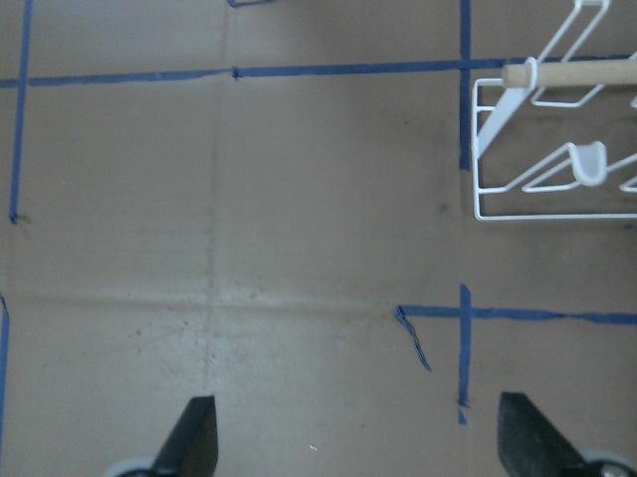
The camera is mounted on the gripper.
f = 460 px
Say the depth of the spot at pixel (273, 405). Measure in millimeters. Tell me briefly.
456 mm from the camera.

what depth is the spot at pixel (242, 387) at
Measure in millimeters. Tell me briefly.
It's 462 mm away.

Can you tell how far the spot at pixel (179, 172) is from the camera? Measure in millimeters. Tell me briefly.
Around 489 mm.

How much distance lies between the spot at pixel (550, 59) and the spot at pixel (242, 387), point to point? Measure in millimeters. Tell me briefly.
I get 437 mm.

